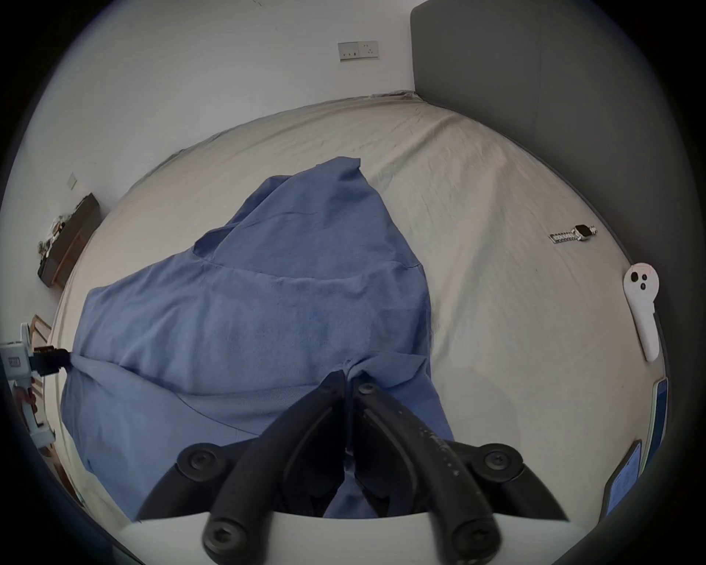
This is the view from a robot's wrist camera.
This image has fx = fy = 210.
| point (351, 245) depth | 17.0 cm |
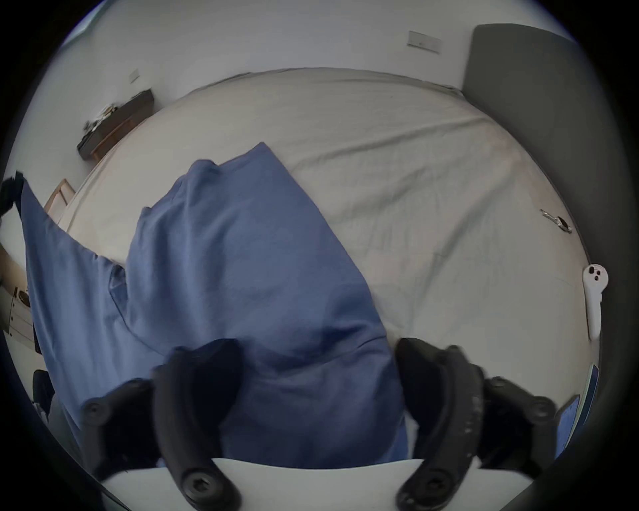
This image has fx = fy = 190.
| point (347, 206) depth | 14.0 cm |
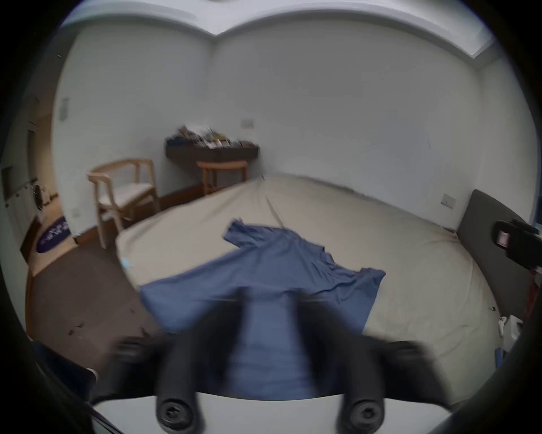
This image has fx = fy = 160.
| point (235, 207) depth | 77.6 cm |
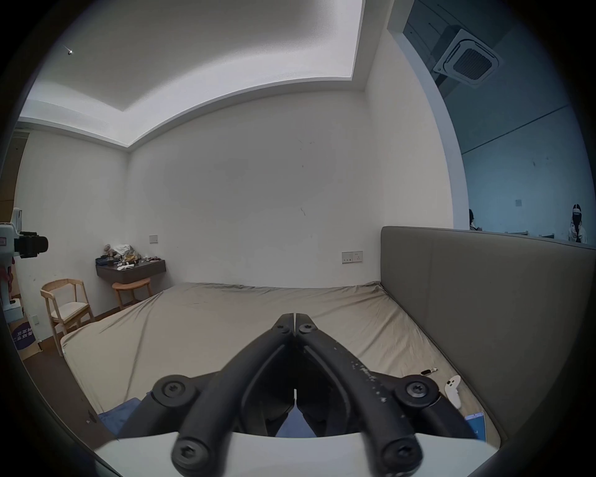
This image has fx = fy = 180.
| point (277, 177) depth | 144.3 cm |
